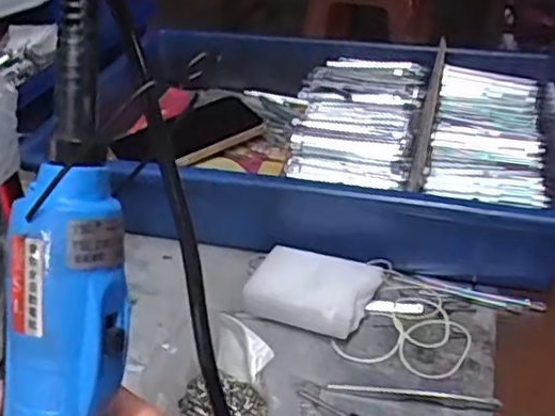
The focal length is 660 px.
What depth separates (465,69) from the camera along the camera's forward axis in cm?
61.8

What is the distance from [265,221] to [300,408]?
0.510ft

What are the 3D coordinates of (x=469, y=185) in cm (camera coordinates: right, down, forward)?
(14.1, -1.7, 49.3)

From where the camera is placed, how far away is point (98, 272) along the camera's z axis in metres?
0.199

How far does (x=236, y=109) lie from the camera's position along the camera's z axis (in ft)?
2.143

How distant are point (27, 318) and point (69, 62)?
78 mm

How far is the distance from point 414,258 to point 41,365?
33.7 cm

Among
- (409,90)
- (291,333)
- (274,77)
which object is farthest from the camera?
(274,77)

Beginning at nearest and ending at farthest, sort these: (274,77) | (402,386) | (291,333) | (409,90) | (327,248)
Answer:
(402,386)
(291,333)
(327,248)
(409,90)
(274,77)

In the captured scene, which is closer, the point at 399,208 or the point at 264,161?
the point at 399,208

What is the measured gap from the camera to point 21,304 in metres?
0.198

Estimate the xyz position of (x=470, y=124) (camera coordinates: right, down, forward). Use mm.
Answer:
(162, -70, 564)

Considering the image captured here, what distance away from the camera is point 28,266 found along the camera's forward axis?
195 millimetres

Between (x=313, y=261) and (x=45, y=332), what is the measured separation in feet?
0.971

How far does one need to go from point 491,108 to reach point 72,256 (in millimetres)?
481

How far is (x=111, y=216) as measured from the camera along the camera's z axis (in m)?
0.202

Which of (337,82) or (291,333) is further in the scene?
(337,82)

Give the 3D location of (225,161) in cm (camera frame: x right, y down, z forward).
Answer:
(-4.9, -4.4, 62.5)

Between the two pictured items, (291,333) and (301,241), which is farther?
(301,241)

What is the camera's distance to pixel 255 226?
0.504m

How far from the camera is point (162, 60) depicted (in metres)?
0.717

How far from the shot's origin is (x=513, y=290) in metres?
0.471

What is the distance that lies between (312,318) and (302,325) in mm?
11
